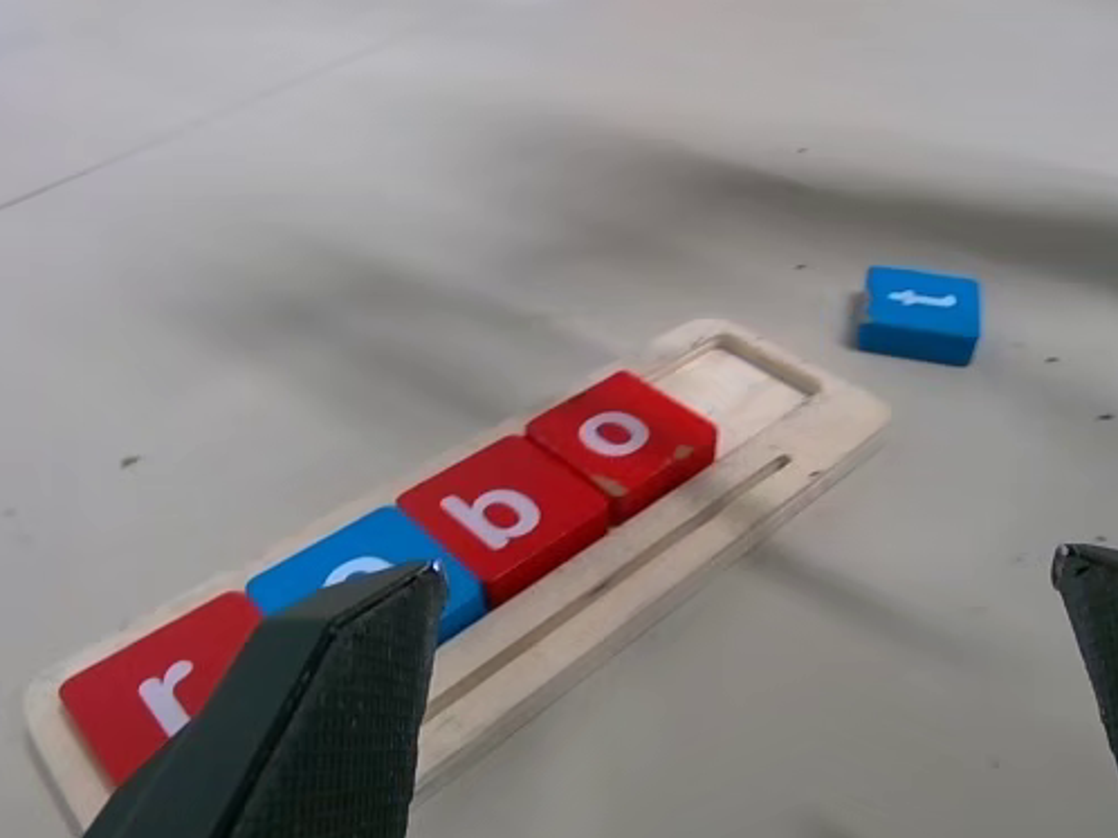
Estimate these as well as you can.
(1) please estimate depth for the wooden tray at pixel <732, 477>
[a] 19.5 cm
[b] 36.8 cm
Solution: [a]
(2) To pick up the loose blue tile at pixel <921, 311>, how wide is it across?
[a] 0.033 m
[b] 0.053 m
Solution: [a]
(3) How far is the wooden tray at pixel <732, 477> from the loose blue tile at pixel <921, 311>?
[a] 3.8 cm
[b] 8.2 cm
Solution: [b]
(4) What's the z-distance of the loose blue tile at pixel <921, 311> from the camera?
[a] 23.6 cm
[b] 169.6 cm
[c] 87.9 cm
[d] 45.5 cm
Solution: [a]
